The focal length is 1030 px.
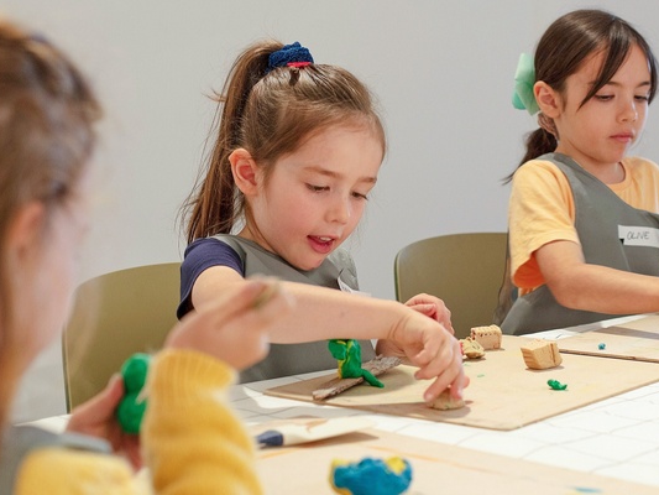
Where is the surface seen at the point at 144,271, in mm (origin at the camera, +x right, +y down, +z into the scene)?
(-290, 38, 1606)

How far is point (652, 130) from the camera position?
142 inches

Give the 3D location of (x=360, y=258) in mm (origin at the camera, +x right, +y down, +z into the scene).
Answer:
(86, 29, 2878)

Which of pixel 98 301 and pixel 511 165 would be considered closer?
pixel 98 301

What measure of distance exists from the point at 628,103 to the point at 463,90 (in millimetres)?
1240

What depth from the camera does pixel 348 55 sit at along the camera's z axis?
276 centimetres

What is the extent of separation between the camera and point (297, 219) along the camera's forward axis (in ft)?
4.79

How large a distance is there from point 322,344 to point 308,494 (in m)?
0.74

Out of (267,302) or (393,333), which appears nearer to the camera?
(267,302)

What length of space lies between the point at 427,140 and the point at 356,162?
160 centimetres

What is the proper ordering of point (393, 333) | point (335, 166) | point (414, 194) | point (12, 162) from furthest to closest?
1. point (414, 194)
2. point (335, 166)
3. point (393, 333)
4. point (12, 162)

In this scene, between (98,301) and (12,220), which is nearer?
(12,220)

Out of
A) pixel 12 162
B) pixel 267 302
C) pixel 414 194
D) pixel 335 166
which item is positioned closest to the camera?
pixel 12 162

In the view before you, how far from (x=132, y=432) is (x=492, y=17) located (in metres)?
2.63

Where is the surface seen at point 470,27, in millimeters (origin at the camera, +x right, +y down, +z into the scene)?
(423, -659, 3087)

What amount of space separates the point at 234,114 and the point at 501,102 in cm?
178

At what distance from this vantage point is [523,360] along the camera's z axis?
4.18 feet

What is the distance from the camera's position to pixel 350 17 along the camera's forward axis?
2759 mm

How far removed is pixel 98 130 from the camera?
61 centimetres

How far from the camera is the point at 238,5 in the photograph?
2506 mm

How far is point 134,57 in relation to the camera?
2304 millimetres

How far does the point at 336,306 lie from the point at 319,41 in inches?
62.8

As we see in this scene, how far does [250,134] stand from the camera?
1521mm
